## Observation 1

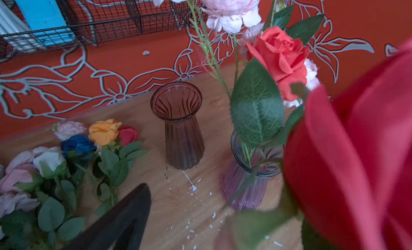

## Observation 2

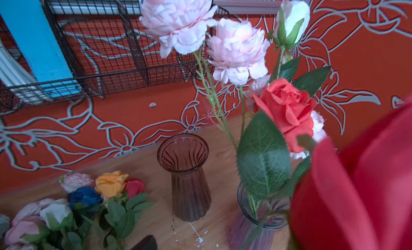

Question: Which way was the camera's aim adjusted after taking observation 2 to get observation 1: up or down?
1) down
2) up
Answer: 1) down

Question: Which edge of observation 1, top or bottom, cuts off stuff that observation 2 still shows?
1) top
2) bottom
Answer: 1) top

